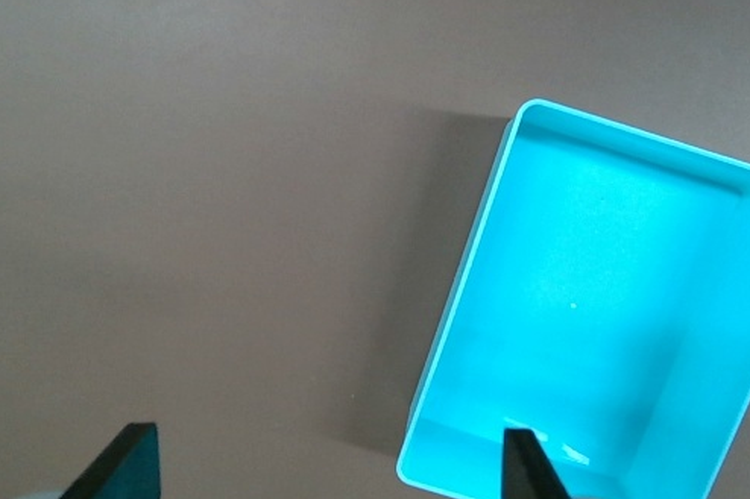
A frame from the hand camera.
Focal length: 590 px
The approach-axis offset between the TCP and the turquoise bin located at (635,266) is 14.4 inches.
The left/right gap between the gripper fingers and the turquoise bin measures 9.9 inches right.
